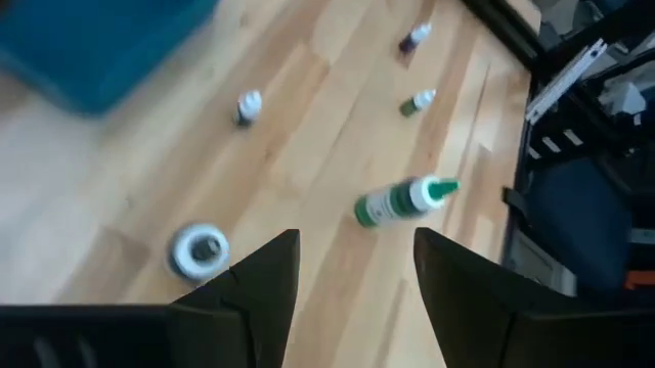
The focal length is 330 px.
Prompt: How much should the hand move in the plane at right angles to the fingers to point right at the dark bottle at (198, 250)?
Response: Translate 11.4 centimeters left and 8.0 centimeters down.

